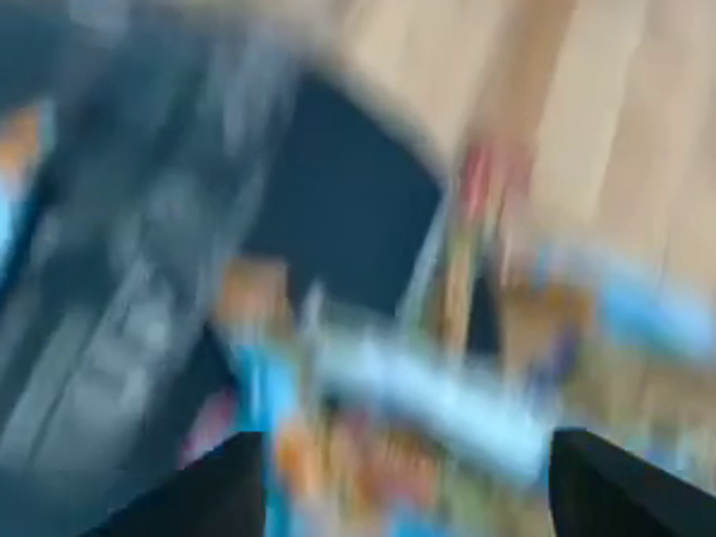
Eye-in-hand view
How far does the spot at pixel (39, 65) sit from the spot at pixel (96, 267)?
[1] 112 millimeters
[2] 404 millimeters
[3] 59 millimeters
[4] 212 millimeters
[1] 112 millimeters
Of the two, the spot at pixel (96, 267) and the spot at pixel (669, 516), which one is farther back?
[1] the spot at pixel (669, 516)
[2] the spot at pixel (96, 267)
[2] the spot at pixel (96, 267)
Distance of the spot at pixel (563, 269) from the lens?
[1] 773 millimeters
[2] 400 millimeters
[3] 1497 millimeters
[2] 400 millimeters
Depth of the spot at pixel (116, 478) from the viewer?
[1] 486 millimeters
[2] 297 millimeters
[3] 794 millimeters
[2] 297 millimeters
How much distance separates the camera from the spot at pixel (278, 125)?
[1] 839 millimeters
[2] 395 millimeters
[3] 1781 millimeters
[2] 395 millimeters
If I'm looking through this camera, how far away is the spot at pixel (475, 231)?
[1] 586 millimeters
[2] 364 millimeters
[2] 364 millimeters
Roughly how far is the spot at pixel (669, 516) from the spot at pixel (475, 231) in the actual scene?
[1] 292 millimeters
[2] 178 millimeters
[1] 292 millimeters
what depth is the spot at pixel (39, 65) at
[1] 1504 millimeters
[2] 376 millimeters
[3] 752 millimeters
[2] 376 millimeters
